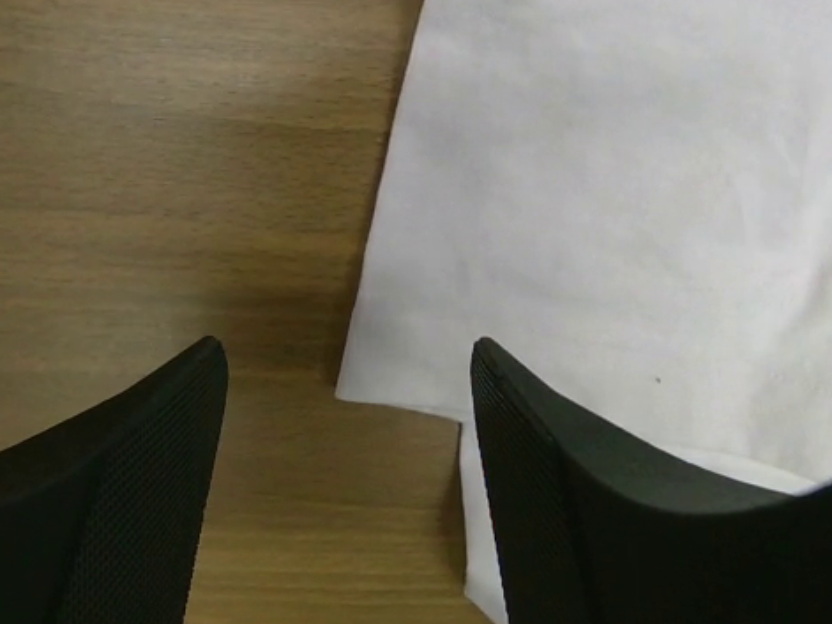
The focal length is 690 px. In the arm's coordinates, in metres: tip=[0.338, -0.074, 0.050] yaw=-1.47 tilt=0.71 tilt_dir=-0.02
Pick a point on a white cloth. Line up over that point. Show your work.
White cloth: pixel (658, 182)
Where the gripper would land: (336, 314)
Error right in the image ≈ 0.086 m
Error up in the image ≈ 0.035 m
Image right, in the arm's axes = (cos(yaw), sin(yaw)) = (cos(-1.47), sin(-1.47)) = (0.101, -0.995)
Image up, in the arm's axes = (-sin(yaw), cos(yaw)) = (0.995, 0.101)
Move = error right · image right + error up · image up = 0.086 · (0.101, -0.995) + 0.035 · (0.995, 0.101) = (0.044, -0.082) m
Target = tip + move = (0.338, -0.074) + (0.044, -0.082) = (0.382, -0.156) m
Length of the move = √(0.044² + (-0.082)²) = 0.093 m
Lined up before moving (within 0.02 m)? 0.093 ≥ 0.02, so no
